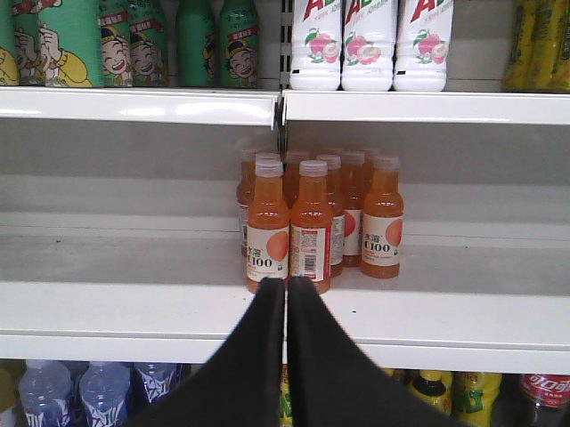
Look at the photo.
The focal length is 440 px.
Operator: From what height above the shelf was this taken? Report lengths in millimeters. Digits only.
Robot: 316
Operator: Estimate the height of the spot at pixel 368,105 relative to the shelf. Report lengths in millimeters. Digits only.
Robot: 286
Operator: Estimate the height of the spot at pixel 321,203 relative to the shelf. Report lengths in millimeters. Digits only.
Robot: 138
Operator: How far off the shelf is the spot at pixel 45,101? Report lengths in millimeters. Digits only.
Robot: 283
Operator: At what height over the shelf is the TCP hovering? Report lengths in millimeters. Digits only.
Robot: 254
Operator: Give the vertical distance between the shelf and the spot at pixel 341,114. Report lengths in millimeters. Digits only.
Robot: 276
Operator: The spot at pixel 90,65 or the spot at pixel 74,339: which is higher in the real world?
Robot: spot at pixel 90,65
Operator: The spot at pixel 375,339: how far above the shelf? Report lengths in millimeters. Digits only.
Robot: 0
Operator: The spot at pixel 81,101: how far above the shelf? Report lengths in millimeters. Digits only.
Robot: 284
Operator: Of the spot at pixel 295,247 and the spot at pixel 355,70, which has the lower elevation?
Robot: spot at pixel 295,247
